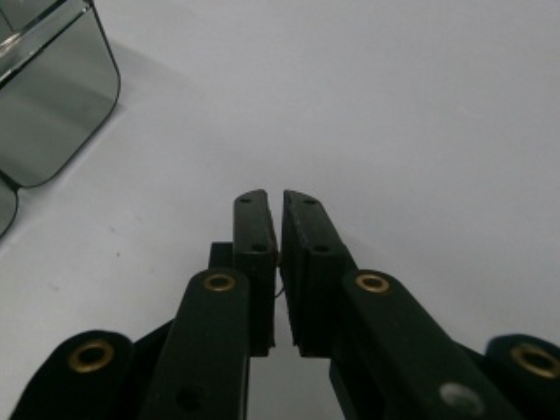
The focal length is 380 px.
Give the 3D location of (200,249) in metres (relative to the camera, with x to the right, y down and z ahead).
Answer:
(-0.028, 0.014, 0.130)

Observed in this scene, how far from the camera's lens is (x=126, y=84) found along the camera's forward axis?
162 mm

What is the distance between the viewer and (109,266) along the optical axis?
0.125 meters

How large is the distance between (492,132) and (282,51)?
0.309ft

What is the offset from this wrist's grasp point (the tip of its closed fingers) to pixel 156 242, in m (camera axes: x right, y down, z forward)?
(-0.041, 0.005, 0.018)

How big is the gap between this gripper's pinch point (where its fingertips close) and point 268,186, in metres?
0.034

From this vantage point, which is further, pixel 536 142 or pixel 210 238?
pixel 536 142

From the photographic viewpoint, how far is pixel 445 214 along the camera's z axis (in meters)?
0.142

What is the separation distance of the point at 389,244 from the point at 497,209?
4.3cm

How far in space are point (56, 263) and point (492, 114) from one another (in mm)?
178

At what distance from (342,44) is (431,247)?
0.101 m

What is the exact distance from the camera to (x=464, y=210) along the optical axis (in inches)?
5.65

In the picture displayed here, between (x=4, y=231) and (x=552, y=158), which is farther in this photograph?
(x=552, y=158)

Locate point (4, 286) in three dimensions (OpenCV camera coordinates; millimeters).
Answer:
(-93, 26, 120)

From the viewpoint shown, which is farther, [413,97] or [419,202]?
[413,97]

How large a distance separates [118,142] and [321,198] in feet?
0.275

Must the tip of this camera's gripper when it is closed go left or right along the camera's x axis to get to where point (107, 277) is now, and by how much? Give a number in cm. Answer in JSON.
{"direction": "left", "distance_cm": 5.6}

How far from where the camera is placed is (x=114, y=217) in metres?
0.133

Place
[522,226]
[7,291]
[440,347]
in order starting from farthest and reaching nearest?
[522,226] > [7,291] > [440,347]

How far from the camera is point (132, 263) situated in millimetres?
126

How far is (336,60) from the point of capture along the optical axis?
0.570ft

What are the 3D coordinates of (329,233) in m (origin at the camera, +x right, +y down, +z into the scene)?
(0.010, 0.005, 0.081)

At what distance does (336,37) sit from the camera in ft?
0.591

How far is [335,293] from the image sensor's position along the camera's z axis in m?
0.075

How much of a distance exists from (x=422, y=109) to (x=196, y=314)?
13.9 centimetres

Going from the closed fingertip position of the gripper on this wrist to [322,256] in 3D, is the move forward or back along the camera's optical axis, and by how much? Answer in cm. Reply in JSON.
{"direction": "back", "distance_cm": 3.9}

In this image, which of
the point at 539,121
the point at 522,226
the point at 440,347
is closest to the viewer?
the point at 440,347
